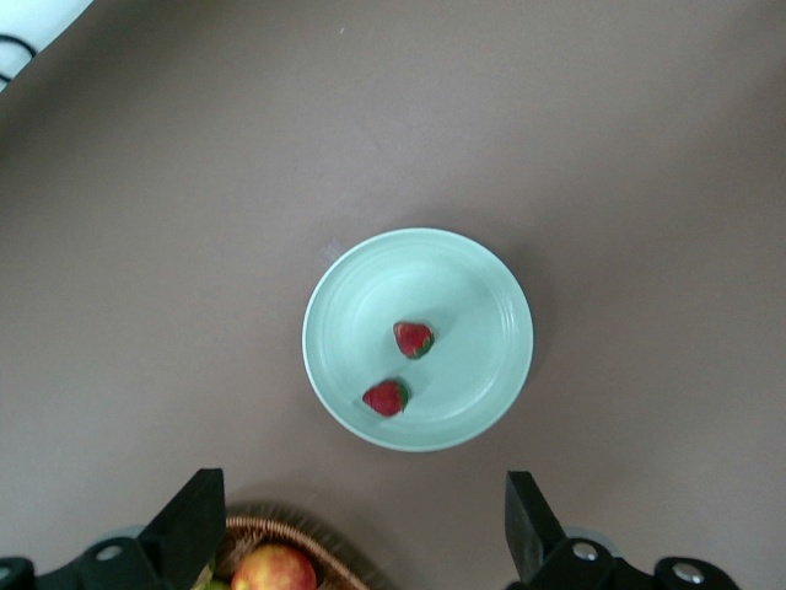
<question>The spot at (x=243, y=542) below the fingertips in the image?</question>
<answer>yes</answer>
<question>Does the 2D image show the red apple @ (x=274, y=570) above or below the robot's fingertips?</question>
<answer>below</answer>
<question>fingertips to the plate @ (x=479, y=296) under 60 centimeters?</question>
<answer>yes</answer>
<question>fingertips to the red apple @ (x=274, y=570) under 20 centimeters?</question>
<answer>no</answer>
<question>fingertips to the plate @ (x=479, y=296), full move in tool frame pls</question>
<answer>8.2 centimeters to the right / 4.3 centimeters up / 25.7 centimeters forward</answer>
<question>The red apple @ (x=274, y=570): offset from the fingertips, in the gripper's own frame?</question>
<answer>9.8 centimeters to the left / 19.8 centimeters down / 23.6 centimeters forward</answer>
